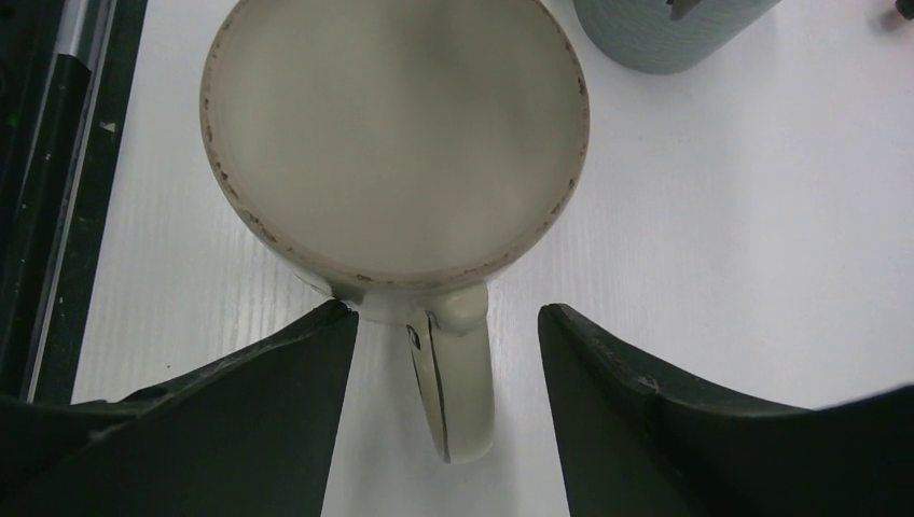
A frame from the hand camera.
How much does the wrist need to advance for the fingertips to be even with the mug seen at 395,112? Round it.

2 cm.

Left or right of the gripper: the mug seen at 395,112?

Left.

